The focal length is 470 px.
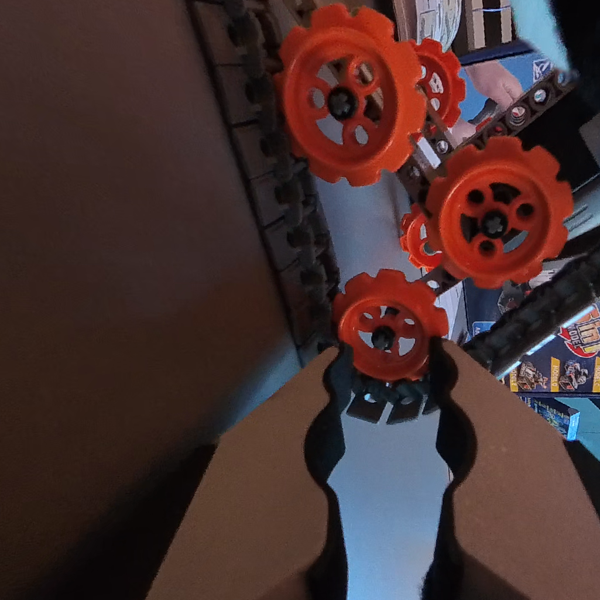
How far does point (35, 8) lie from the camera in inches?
3.51

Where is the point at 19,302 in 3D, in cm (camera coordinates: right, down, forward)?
(-3.8, 0.2, 7.9)

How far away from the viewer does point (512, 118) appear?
0.14 metres

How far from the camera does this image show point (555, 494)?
2.75 inches

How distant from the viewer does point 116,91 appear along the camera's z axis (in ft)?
0.33

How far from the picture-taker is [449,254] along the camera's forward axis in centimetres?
13.1

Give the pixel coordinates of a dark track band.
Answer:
[253, 66]

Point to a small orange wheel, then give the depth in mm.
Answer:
(386,323), 144 mm

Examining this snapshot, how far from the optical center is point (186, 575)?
0.07 m

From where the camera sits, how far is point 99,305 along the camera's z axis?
0.09 m

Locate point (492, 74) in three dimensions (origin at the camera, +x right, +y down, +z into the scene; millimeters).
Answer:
(143, -159, 356)

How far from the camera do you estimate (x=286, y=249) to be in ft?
0.47
